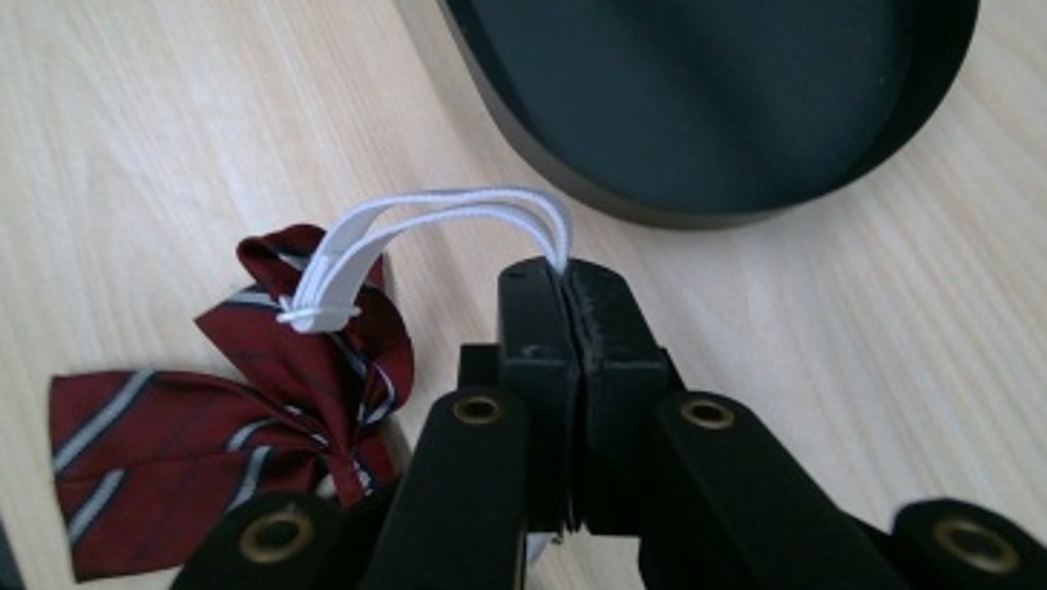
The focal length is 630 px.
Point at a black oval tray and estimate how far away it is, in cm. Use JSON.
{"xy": [706, 47], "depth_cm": 20.9}
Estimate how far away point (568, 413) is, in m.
0.077
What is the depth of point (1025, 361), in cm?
19.8
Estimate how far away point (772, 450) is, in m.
0.063
